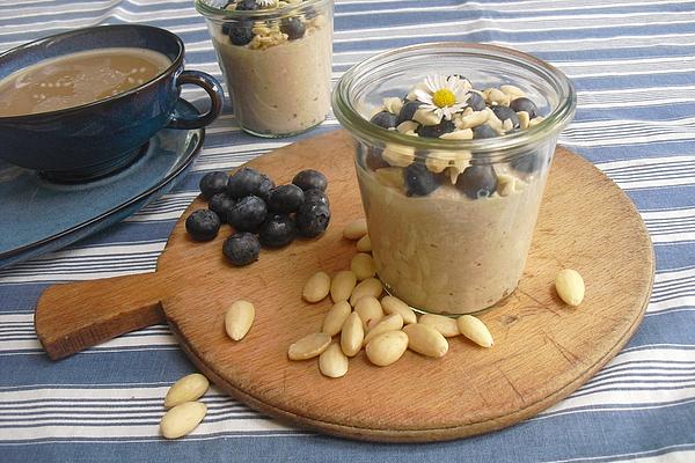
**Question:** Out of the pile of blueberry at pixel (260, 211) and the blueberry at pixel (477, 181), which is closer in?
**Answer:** That's the blueberry.

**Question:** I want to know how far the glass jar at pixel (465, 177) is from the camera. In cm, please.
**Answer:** The camera is 35.0 centimetres from the glass jar at pixel (465, 177).

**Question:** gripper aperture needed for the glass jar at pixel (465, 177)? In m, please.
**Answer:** Somewhere near 0.070 metres.

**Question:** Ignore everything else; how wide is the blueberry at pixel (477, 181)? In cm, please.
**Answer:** Roughly 1.4 centimetres.

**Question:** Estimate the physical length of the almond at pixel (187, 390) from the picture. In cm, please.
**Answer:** I'd put the almond at pixel (187, 390) at 1.8 centimetres.

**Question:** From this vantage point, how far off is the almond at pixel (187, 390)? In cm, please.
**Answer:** 37.0 centimetres.

